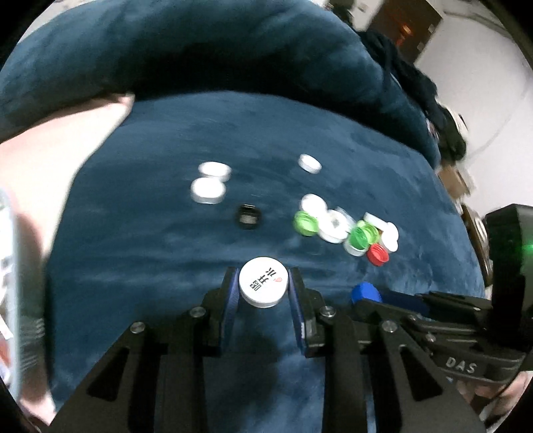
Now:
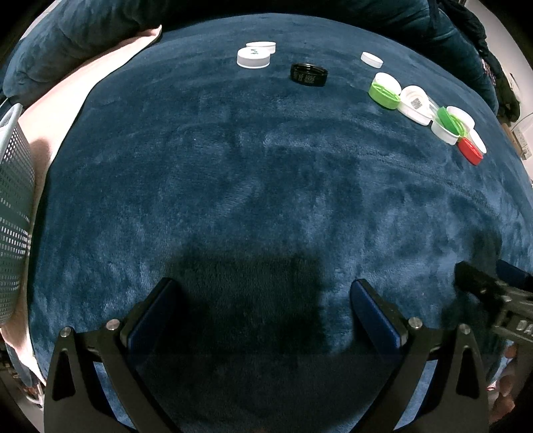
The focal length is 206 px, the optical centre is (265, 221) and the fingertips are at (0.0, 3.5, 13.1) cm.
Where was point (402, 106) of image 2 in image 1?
[320, 232]
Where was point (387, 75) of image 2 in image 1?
[314, 197]
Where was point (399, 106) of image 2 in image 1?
[317, 232]
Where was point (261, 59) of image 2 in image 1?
[213, 198]
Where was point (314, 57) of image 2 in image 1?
[257, 180]
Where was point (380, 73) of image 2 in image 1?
[309, 194]
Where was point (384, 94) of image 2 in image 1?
[305, 226]
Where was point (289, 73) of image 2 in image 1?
[233, 211]
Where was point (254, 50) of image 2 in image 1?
[208, 184]
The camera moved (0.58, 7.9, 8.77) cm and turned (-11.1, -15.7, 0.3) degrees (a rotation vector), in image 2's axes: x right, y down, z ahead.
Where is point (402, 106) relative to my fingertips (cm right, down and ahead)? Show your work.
In image 1: (320, 232)
Lens distortion: too large to triangulate
Depth by eye: about 14.1 cm
Right of the camera: about 13.1 cm
Down from the camera: about -11.0 cm
From the fingertips = (right, down, depth) - fingertips = (13.1, -11.0, 14.1) - (0.0, 3.5, 13.1) = (13.1, -14.5, 1.0) cm
If I closed now, would that point be between the fingertips? no
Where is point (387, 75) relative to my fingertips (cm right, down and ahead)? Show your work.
In image 1: (314, 197)
Lens distortion: too large to triangulate
Depth by eye: about 14.9 cm
Right of the camera: about 13.2 cm
Down from the camera: about -15.6 cm
From the fingertips = (right, down, depth) - fingertips = (13.2, -15.6, 14.9) - (0.0, 3.5, 13.1) = (13.2, -19.1, 1.8) cm
If I closed now, would that point be between the fingertips? no
